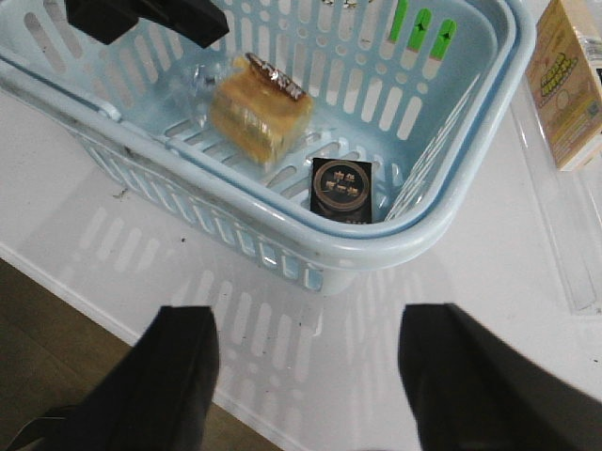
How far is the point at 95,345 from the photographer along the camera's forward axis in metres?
1.075

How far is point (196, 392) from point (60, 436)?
2.4cm

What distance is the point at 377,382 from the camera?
36.8 centimetres

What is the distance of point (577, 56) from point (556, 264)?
190 millimetres

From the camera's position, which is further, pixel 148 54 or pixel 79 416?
pixel 148 54

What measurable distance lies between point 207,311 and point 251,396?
0.282 meters

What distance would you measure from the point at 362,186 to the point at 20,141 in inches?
12.98

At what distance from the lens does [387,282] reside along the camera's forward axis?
40.4 cm

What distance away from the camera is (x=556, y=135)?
1.498ft

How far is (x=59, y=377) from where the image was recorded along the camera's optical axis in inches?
40.98

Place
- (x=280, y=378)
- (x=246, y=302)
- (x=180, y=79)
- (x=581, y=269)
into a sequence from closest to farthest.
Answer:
(x=280, y=378) → (x=246, y=302) → (x=581, y=269) → (x=180, y=79)

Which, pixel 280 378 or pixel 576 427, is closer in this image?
pixel 576 427

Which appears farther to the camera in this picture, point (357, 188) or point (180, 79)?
point (180, 79)

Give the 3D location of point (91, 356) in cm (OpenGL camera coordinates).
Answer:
(-46.9, -32.3, -106.3)

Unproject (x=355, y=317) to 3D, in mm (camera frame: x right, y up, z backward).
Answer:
(48, -86, -390)

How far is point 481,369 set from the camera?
8.5cm

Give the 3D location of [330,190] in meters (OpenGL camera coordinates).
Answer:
(0.028, 0.021, -0.401)

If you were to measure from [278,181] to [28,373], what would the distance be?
0.926 meters

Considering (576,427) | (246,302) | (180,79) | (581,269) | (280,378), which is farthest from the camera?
(180,79)

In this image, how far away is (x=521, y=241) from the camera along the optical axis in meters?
0.428

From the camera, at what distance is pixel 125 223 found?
41.7 centimetres

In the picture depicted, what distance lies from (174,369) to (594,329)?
0.417 meters

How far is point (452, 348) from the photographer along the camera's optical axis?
93 mm
